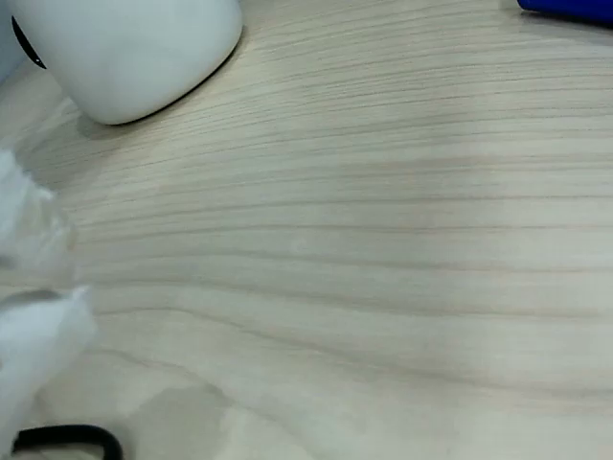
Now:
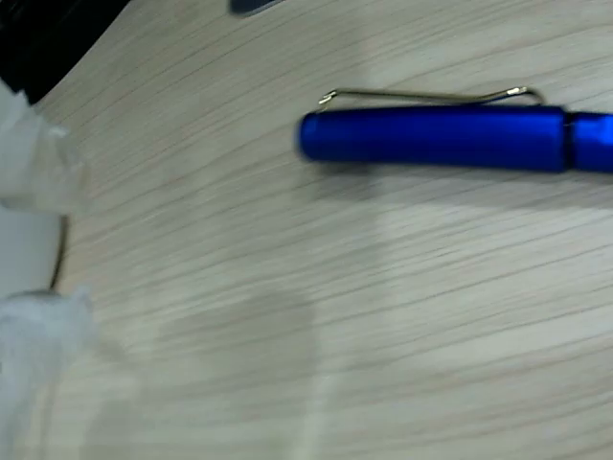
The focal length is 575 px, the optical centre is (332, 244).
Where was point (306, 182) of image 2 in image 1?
[510, 24]
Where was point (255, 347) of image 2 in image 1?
[455, 99]
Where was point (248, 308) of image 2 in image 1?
[451, 78]
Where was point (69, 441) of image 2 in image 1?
[179, 181]
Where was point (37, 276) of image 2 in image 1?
[206, 53]
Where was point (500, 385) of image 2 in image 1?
out of view
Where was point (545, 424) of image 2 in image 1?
out of view
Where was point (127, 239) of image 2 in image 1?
[320, 44]
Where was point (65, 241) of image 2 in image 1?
[237, 50]
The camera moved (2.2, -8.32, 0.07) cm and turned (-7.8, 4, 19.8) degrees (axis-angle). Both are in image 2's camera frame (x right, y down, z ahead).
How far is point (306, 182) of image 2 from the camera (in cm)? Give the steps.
Match in image 1: (510, 24)
Lens distortion: too large to triangulate
Estimated depth ≈ 14.2 cm
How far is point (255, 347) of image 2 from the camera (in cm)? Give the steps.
Match in image 1: (455, 99)
Lens distortion: too large to triangulate
Estimated depth ≈ 12.8 cm
